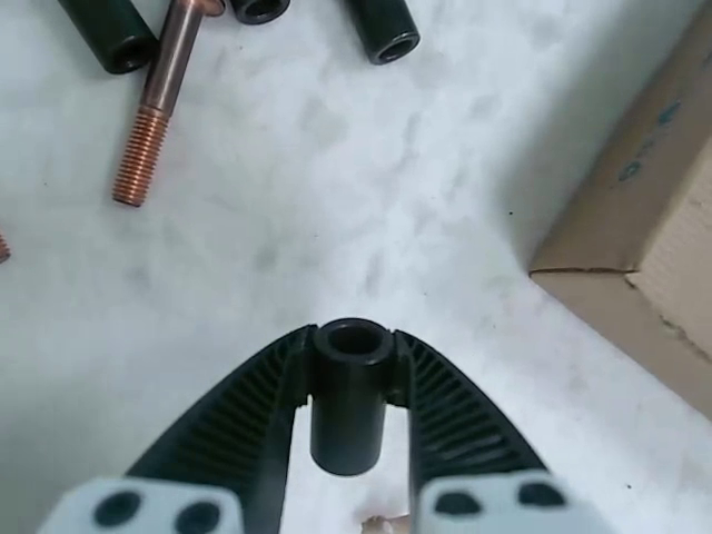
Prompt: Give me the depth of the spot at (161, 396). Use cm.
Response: Approximately 15.6 cm.

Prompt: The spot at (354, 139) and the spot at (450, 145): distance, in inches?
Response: Looks like 1.3 in.

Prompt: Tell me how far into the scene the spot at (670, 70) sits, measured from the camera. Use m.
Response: I'd say 0.184 m.

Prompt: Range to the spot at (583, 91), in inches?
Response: Approximately 7.3 in.

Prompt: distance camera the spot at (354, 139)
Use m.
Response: It's 0.169 m away.

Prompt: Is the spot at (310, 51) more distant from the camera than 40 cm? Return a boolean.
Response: false

